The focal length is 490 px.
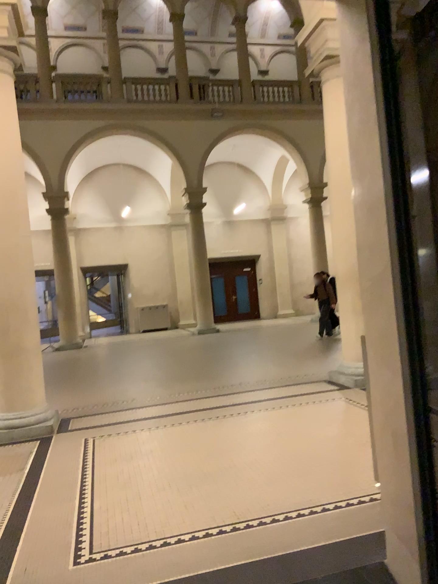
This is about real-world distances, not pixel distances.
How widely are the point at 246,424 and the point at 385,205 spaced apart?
139 inches

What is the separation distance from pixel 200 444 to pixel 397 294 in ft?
10.0

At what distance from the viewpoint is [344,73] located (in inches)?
87.0

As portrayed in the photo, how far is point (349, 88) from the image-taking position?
216 cm

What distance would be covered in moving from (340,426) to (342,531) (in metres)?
1.81

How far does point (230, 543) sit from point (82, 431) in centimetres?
274

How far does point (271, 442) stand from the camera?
161 inches

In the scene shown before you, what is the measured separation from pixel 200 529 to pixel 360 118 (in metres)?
2.29

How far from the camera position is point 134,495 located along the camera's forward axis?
3.25m

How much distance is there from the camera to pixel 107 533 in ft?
9.10

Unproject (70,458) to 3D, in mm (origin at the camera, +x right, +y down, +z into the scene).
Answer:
(-1244, 1460, 4102)

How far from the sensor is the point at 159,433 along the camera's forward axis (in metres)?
4.64

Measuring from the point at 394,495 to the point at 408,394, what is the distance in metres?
1.07

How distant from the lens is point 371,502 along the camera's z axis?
285 cm

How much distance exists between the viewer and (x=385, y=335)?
2186 mm

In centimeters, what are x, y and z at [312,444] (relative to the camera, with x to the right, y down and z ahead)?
(77, 129, 394)

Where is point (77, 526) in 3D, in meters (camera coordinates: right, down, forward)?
(-0.83, 1.43, 2.89)

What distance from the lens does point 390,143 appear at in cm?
148
